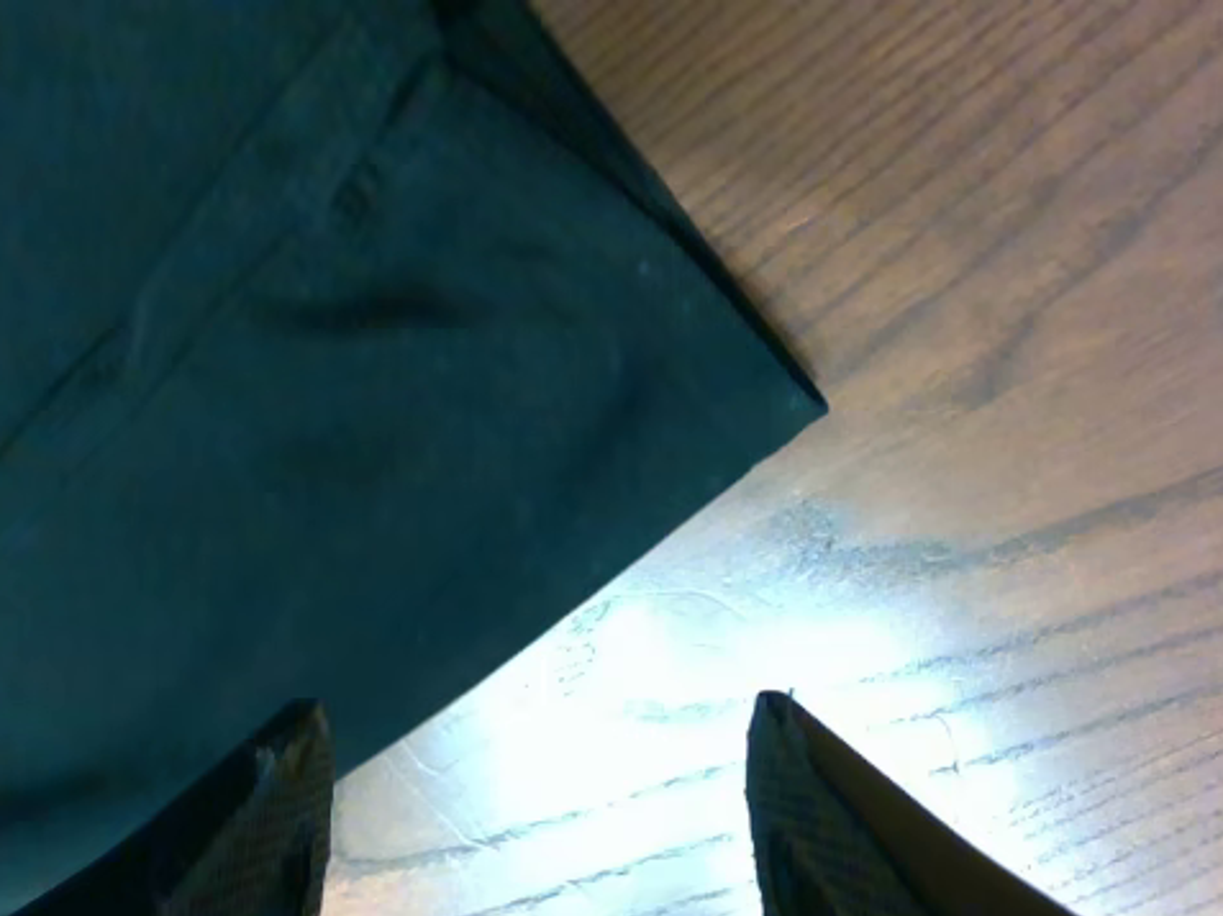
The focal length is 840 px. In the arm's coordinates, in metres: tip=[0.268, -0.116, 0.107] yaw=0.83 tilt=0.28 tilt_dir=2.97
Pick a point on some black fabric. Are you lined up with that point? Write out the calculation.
Black fabric: at (247, 360)
Where the gripper would land: (609, 504)
Gap right in the picture ≈ -0.097 m
Gap up in the picture ≈ 0.035 m
Picture right, in the arm's axes = (cos(yaw), sin(yaw)) = (cos(0.83), sin(0.83)) = (0.675, 0.738)
Picture up, in the arm's axes = (-sin(yaw), cos(yaw)) = (-0.738, 0.675)
Move = gap right * picture right + gap up * picture up = -0.097 * (0.675, 0.738) + 0.035 * (-0.738, 0.675) = (-0.091, -0.048) m
New position = tip + move = (0.268, -0.116) + (-0.091, -0.048) = (0.177, -0.164) m
Length of the move = sqrt((-0.091)^2 + (-0.048)^2) = 0.103 m
Lined up (within 0.02 m)? 0.103 >= 0.02, so no
